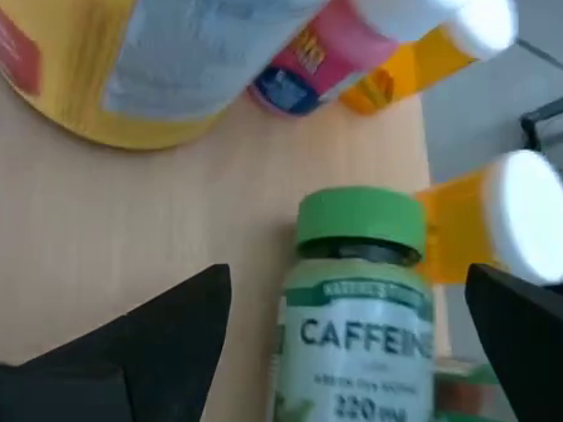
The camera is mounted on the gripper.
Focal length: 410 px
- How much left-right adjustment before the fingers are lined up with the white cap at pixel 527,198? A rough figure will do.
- right by 2 inches
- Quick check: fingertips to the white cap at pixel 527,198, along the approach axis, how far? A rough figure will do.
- 1 inch
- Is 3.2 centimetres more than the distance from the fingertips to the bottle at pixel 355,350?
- yes
